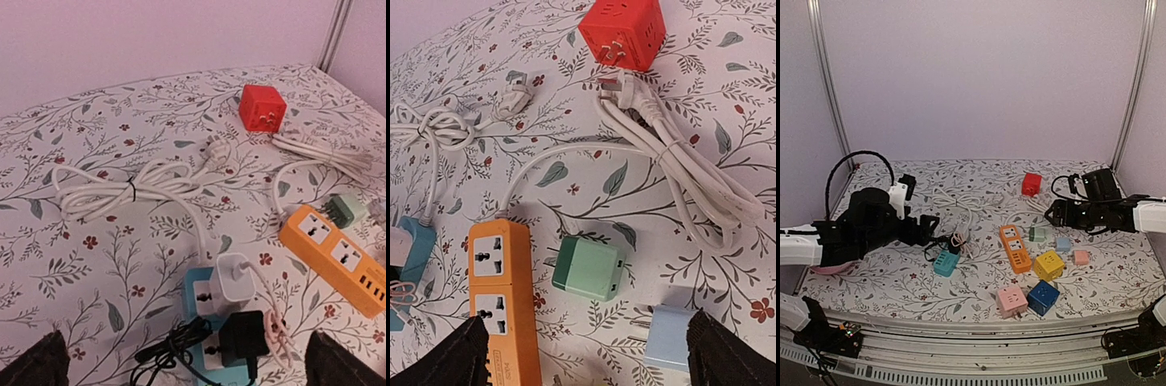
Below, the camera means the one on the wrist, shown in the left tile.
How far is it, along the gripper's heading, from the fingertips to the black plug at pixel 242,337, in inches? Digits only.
2.7

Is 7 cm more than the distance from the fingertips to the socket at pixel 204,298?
nope

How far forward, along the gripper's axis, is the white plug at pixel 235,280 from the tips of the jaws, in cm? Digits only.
11.4

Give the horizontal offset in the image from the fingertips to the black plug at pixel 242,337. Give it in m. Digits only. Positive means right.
0.039

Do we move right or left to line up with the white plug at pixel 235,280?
right

